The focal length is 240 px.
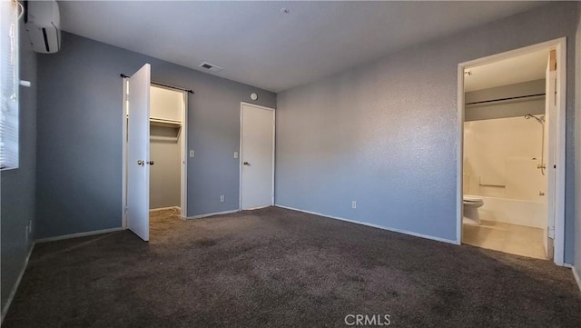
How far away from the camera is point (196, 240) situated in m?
2.80

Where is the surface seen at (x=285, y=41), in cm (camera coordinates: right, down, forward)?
(-6, -153, 298)

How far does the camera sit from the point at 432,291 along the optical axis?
5.66 ft

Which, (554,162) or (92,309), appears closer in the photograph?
(92,309)

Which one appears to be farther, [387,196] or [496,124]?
[496,124]

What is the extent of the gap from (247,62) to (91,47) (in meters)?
1.95

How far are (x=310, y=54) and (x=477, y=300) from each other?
10.3 feet

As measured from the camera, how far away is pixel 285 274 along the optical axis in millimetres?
1957

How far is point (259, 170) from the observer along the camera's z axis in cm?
487

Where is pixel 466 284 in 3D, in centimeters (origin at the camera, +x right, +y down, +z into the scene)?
(134, 92, 182)

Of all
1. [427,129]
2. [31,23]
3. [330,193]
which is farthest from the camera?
[330,193]

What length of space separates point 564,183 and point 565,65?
1.08 metres

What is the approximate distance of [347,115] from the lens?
3.87 meters

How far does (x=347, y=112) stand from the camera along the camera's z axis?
3.87 m

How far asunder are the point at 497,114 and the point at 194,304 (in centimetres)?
582

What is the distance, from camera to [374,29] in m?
2.68

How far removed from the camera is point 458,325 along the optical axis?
1354mm

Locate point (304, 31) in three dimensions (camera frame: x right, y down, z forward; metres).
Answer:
(0.16, -1.52, 2.74)

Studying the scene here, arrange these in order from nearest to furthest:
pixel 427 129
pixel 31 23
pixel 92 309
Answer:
pixel 92 309, pixel 31 23, pixel 427 129

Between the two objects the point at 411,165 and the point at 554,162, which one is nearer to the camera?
the point at 554,162

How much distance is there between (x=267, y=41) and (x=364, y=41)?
47.4 inches

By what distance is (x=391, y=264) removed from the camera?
2180 millimetres

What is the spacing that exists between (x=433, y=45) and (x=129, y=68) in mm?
3983
